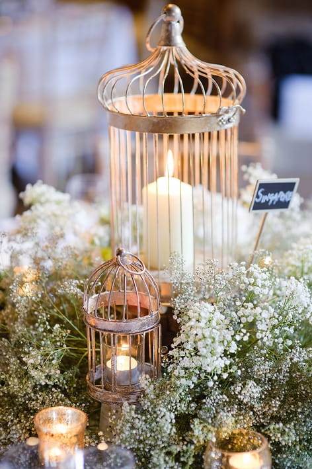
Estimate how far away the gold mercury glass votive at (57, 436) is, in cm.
131.1
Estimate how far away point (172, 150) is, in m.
1.527
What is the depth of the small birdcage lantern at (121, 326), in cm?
139.2
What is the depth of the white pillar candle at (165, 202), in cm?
152.9
